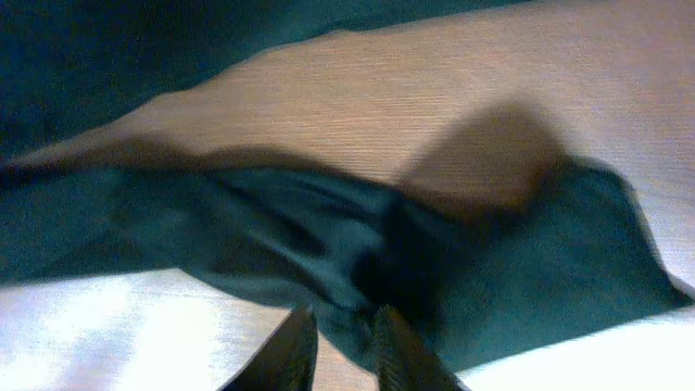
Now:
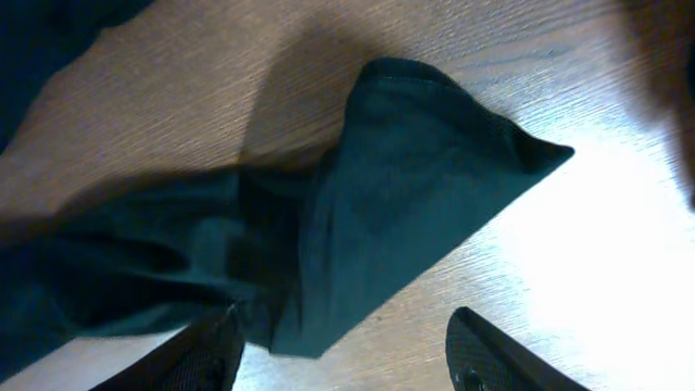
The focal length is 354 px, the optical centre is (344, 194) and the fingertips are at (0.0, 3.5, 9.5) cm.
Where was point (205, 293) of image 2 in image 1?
[319, 286]
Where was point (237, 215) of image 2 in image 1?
[378, 229]
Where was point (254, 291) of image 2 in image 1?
[358, 302]
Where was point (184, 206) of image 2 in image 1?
[331, 200]
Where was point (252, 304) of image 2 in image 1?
[353, 313]
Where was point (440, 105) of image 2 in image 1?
[625, 218]
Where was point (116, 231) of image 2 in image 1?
[261, 196]
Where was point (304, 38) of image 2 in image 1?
[497, 106]
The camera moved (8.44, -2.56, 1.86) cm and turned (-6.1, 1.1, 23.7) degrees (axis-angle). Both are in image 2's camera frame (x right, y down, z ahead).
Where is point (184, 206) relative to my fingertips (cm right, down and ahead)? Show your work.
Same point in image 1: (331, 200)
Lens distortion: small
With the camera's turn undone = (331, 200) rotated by (6.1, -1.1, -23.7) degrees = (320, 169)
Parallax in x = 320 − 184 = 136 px
Pixels from centre = 320 − 344 = -24 px
Depth = (focal length × move right − pixels from centre × move ahead) ÷ parallax = (354 × 8.44 − (-24) × 1.86) ÷ 136 = (2987.76 − (-44.64)) ÷ 136 = 3032.4 ÷ 136 = 22.3 cm
Right of the camera = (x − centre x) × depth ÷ focal length = (184 − 344) × 22.3 ÷ 354 = -10.1 cm
Down from the camera = (y − centre y) × depth ÷ focal length = (206 − 194) × 22.3 ÷ 354 = 0.8 cm
Offset = (right, down, depth) − fingertips = (-10.1, 0.8, 22.3) − (0.0, 3.5, 9.5) = (-10.1, -2.7, 12.8) cm
If I closed now, would that point be between the fingertips? no
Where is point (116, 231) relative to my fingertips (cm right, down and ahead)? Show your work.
Same point in image 1: (261, 196)
Lens distortion: small
With the camera's turn undone = (261, 196) rotated by (6.1, -1.1, -23.7) degrees = (254, 194)
Parallax in x = 254 − 116 = 138 px
Pixels from centre = 254 − 344 = -90 px
Depth = (focal length × move right − pixels from centre × move ahead) ÷ parallax = (354 × 8.44 − (-90) × 1.86) ÷ 138 = (2987.76 − (-167.4)) ÷ 138 = 3155.16 ÷ 138 = 22.9 cm
Right of the camera ≈ -14.9 cm
Down from the camera ≈ 2.5 cm
Offset = (right, down, depth) − fingertips = (-14.9, 2.5, 22.9) − (0.0, 3.5, 9.5) = (-14.9, -1.0, 13.4) cm
If I closed now, would that point be between the fingertips? no
